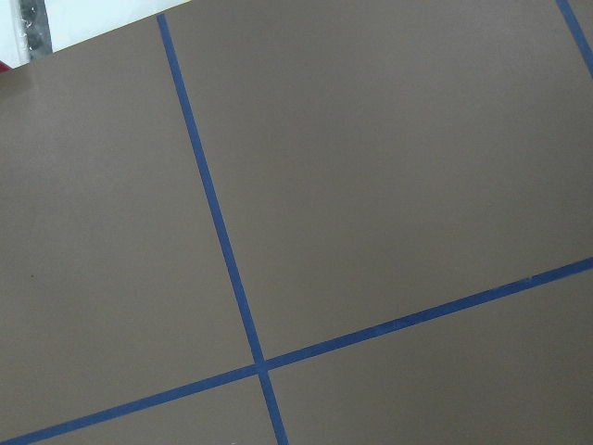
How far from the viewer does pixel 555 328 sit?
0.391 metres

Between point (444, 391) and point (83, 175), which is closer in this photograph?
point (444, 391)

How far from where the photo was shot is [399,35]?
44.8cm

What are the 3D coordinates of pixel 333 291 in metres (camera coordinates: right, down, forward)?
(0.035, 0.065, 0.420)

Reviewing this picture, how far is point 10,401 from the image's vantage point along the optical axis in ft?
1.451

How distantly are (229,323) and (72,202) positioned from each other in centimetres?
21.6

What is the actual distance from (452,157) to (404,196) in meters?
0.061

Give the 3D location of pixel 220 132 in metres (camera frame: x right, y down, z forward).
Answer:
(-0.081, -0.098, 0.456)

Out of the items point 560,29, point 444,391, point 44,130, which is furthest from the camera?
point 44,130

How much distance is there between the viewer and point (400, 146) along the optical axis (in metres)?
0.432

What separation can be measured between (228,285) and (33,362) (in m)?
0.220

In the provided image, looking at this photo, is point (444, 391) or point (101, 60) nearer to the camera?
point (444, 391)

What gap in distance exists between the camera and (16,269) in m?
0.461

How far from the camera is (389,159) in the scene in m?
0.432

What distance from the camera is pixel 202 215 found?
1.462 feet

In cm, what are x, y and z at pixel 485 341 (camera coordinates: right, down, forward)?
(17.3, 10.7, 39.7)

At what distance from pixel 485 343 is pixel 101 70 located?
1.609ft

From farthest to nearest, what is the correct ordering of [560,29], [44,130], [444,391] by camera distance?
[44,130]
[560,29]
[444,391]

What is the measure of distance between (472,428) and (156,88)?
1.522 feet

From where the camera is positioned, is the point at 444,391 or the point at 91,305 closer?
the point at 444,391

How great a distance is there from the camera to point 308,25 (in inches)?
18.16

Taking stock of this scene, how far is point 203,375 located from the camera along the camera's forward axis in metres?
0.423

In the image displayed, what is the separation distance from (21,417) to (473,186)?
1.674 feet
